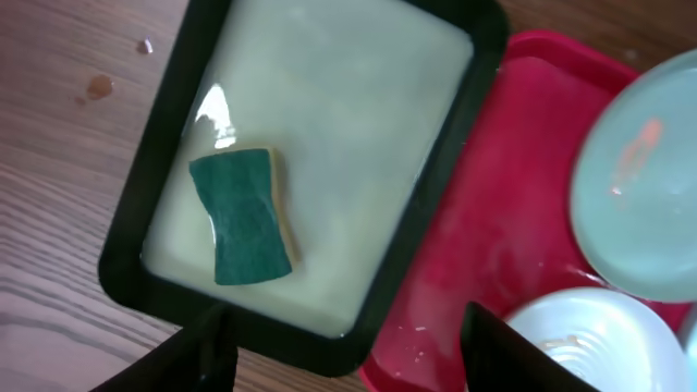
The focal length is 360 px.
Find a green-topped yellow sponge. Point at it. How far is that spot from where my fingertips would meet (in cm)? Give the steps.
Where the fingertips would meet: pixel (345, 321), depth ≈ 9.5 cm
Green-topped yellow sponge: pixel (245, 218), depth ≈ 23.5 cm
Forward = object depth - fingertip depth = 23.5 - 9.5 = 14.0 cm
Right of the fingertips ≈ -6.8 cm
Down from the fingertips ≈ -1.9 cm
Total distance = √(forward² + right² + down²) = √(14.0² + (-6.8)² + (-1.9)²) = 15.7 cm
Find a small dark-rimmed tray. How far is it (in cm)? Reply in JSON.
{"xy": [153, 196], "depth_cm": 24.6}
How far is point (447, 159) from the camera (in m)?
0.234
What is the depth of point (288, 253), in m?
0.247
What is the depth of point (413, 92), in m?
0.256
